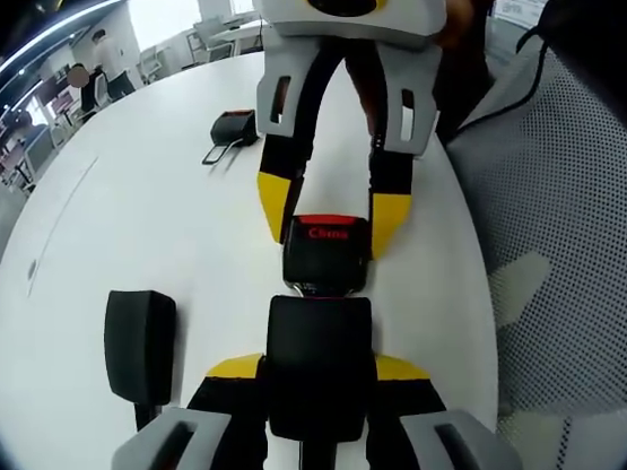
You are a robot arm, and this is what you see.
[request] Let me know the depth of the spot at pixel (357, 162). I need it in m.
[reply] 0.206 m.
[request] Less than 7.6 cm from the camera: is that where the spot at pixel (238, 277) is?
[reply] no
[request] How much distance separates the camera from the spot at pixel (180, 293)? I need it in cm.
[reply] That's 14.7 cm.
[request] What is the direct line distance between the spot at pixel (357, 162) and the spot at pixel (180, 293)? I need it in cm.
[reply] I get 18.1 cm.
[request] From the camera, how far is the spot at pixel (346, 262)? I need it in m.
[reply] Estimated at 0.129 m.
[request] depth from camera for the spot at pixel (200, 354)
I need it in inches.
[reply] The camera is 4.9 in from the spot at pixel (200, 354).
